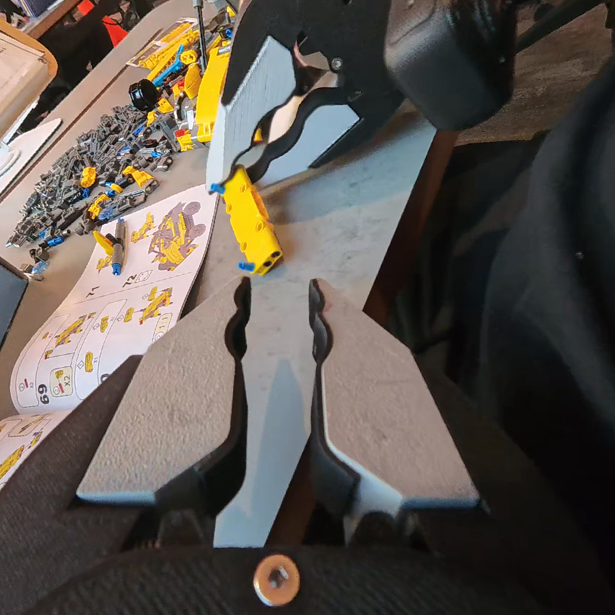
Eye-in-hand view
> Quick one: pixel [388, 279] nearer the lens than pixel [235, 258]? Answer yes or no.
Yes.
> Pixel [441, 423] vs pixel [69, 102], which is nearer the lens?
Pixel [441, 423].
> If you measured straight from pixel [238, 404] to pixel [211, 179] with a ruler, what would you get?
19.3 centimeters.
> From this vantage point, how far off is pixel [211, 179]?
23.7 centimeters.
